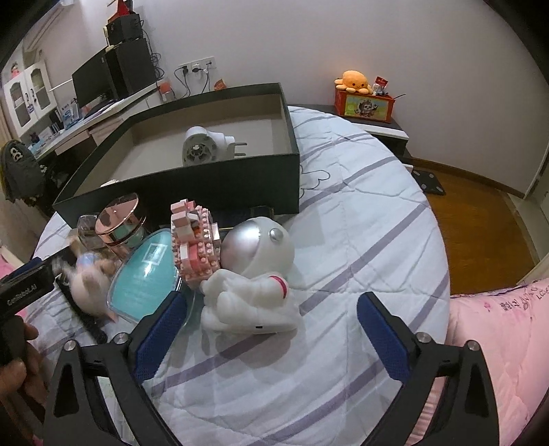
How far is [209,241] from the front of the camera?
11.0 centimetres

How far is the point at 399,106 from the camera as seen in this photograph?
1.020 meters

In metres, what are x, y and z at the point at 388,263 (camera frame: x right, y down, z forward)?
(0.084, 0.020, 0.134)

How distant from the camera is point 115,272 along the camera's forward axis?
0.119 meters

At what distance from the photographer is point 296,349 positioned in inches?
4.23

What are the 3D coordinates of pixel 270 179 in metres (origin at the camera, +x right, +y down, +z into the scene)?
(0.000, -0.039, 0.145)

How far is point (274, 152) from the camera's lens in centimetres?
23.0

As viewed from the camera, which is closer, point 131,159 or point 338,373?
point 338,373

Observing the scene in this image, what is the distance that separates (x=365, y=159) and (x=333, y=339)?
0.191 meters

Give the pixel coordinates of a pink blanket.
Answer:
[497, 343]

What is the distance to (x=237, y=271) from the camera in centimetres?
10.4

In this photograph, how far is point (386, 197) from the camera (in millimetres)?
173

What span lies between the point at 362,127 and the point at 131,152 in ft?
3.397

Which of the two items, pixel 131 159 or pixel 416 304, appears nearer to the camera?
pixel 416 304

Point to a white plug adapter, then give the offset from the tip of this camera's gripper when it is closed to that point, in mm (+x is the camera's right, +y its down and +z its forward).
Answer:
(202,147), offset (-65, -119, 50)

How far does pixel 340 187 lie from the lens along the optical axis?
0.608ft

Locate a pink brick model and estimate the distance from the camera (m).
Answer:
(195, 243), 0.107 m

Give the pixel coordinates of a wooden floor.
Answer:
[480,213]

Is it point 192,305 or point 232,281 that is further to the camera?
point 192,305

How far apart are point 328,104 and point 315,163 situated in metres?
1.237

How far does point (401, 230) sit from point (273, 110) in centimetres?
26.4

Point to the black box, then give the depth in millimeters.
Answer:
(205, 185), 145 millimeters
